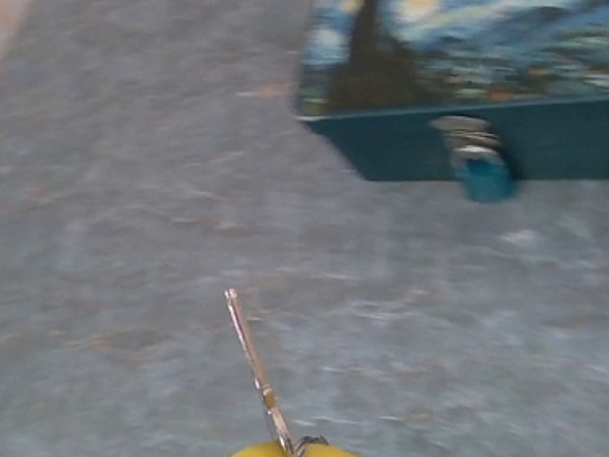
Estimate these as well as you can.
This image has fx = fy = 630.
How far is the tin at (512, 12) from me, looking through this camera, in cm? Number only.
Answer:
27.5
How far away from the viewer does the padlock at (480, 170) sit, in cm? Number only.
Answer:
30.7
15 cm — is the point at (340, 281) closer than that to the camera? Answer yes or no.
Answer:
no
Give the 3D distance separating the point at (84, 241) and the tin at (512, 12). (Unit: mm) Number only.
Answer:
344
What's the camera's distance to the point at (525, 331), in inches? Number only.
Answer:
11.6
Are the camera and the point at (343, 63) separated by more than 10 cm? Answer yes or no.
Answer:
yes
